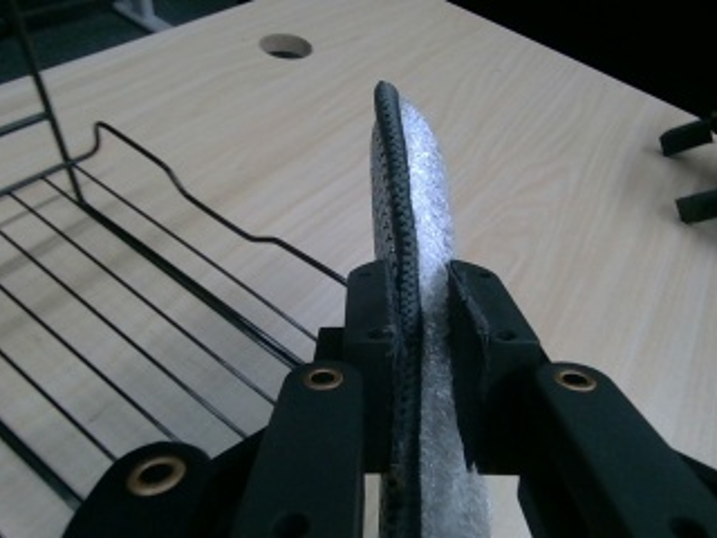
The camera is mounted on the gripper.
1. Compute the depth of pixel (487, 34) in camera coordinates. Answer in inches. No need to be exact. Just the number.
22
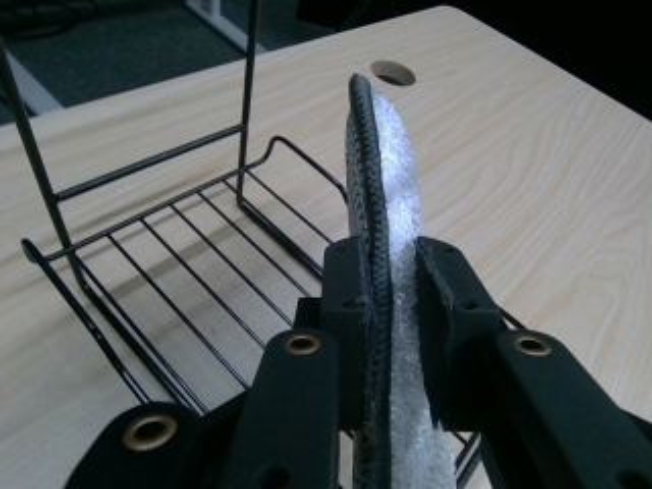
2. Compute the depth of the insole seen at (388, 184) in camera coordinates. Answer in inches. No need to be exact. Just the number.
5
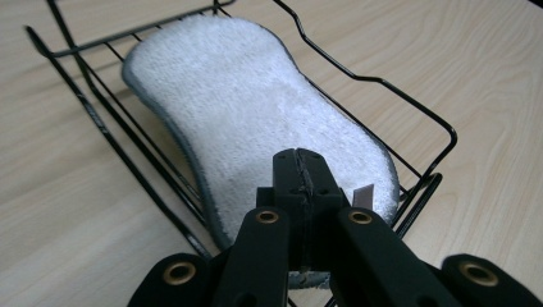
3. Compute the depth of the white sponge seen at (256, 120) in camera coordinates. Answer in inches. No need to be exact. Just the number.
6
